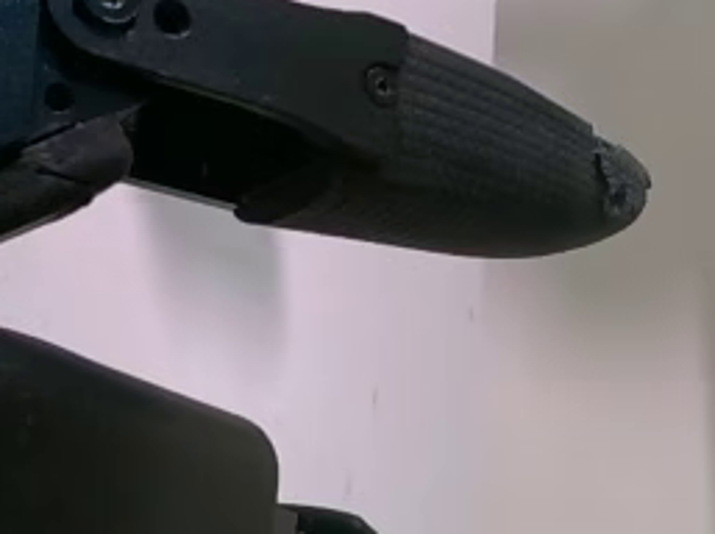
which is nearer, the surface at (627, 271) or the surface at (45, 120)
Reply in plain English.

The surface at (45, 120) is closer.

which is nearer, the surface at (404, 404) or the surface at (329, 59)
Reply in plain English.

The surface at (329, 59) is closer.

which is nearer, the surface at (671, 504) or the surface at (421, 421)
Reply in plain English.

The surface at (421, 421) is closer.

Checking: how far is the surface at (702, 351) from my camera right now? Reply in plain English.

32.8in.

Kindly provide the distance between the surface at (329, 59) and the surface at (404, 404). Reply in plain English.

Close to 16.6in.

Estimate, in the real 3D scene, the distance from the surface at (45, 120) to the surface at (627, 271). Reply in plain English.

It's about 31.7in.

